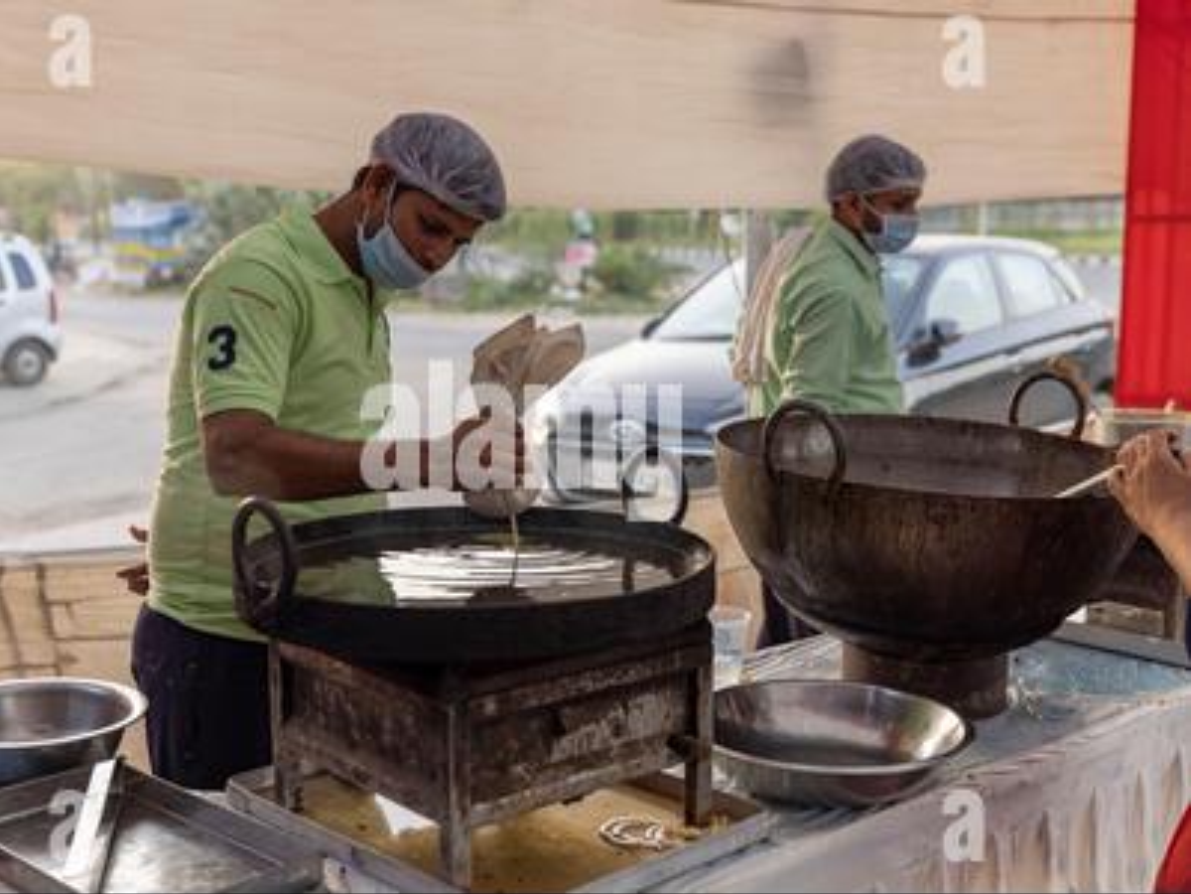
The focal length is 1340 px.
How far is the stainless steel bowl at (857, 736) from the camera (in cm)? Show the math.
Edge pixels: (714, 736), (971, 736)
Real size: about 37.7 cm
Size in pixels = 971 - 714 = 257 px
Depth = focal length * real size / size in pixels = 1340 * 37.7 / 257 = 196.6 cm
